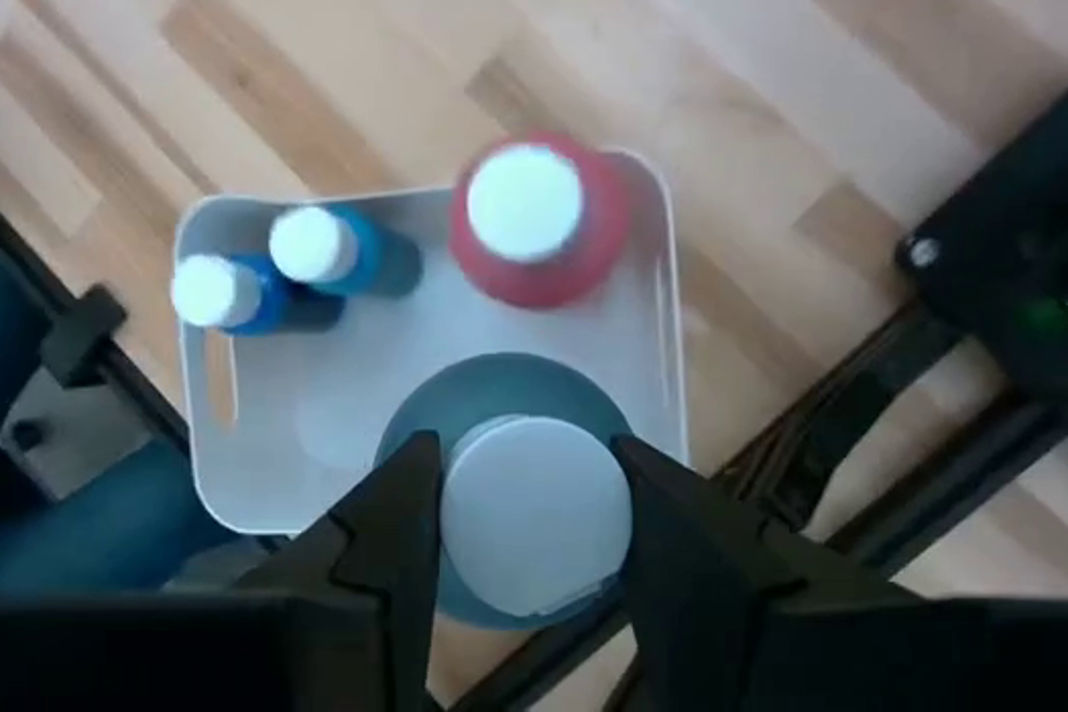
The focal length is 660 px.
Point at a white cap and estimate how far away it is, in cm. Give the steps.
Position in the image: (525, 186)
Opposite edges: (524, 145), (524, 263)
Apparent size = 263 - 145 = 118 px
Real size ≈ 2.7 cm
Depth = focal length * real size / apparent size = 660 * 2.7 / 118 = 15.1 cm
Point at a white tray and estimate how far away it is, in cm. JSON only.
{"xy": [322, 383], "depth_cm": 34.8}
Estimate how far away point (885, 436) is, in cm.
29.0
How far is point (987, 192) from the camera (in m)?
0.261
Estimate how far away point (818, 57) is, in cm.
29.2
